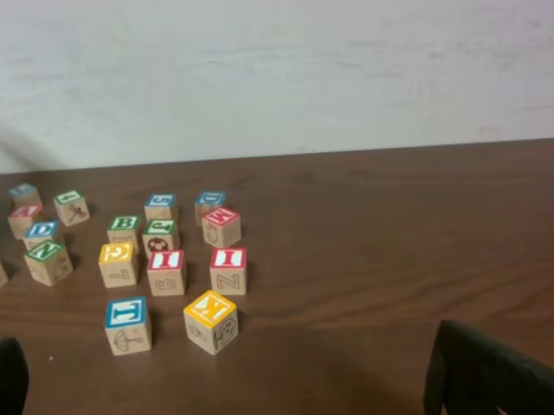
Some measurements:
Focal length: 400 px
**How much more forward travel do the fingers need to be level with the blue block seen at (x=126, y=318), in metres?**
0.172 m

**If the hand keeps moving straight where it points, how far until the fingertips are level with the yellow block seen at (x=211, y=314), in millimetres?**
171 mm

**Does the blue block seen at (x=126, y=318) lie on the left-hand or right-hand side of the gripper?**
Left

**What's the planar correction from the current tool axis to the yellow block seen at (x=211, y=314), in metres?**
0.007 m left / 0.116 m down

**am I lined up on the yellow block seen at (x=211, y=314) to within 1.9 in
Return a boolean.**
False

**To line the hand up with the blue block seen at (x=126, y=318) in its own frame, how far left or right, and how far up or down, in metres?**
0.071 m left / 0.121 m down

